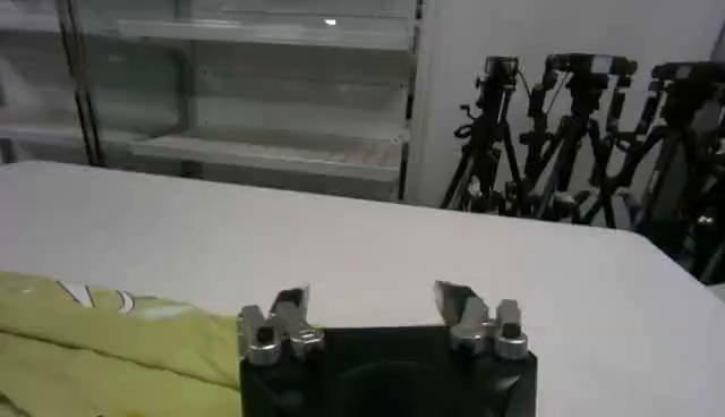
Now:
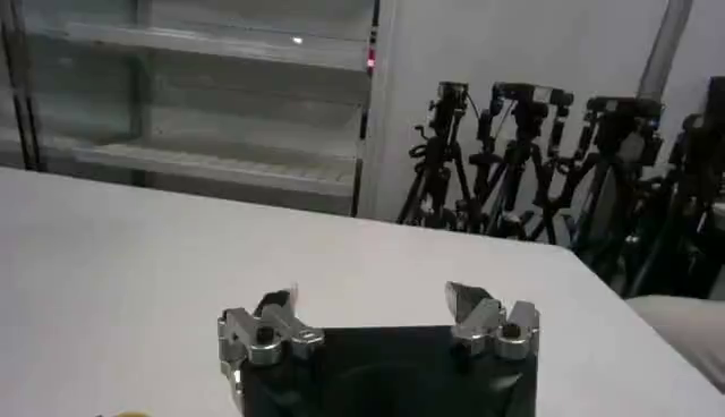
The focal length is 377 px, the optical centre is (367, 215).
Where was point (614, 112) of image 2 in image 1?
[686, 79]
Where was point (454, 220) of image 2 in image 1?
[503, 202]
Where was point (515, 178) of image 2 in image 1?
[570, 156]
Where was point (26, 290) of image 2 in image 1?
[102, 283]
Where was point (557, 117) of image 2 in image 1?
[618, 88]
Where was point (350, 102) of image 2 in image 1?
[393, 84]
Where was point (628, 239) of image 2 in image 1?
[701, 220]
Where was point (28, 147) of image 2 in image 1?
[90, 142]
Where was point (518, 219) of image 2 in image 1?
[572, 200]
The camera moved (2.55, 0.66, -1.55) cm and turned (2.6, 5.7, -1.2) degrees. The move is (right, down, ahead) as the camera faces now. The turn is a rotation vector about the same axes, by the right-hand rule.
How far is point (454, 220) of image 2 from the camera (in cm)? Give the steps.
Match in image 1: (503, 202)
Lens distortion: small
Without the rotation = (503, 202) rotated by (-2.6, -5.7, 1.2) degrees = (462, 222)
Parallax in x = 462 - 454 = 8 px, too small to triangulate
Depth by eye: about 121.2 cm
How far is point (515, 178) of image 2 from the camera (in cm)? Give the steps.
Match in image 1: (570, 156)
Lens distortion: small
Without the rotation = (570, 156) rotated by (-2.6, -5.7, 1.2) degrees = (524, 179)
Parallax in x = 524 - 515 = 9 px, too small to triangulate
Depth by eye: about 124.2 cm
